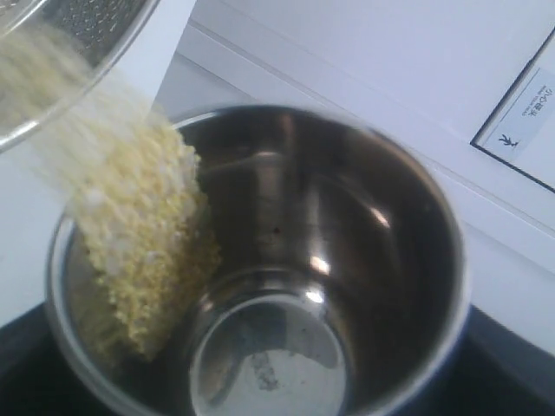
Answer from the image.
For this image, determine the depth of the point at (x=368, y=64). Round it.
approximately 77 centimetres
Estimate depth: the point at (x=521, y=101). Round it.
approximately 73 centimetres
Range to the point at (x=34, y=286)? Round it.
approximately 40 centimetres
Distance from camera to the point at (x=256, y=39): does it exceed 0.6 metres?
yes
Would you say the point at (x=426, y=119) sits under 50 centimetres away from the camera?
no
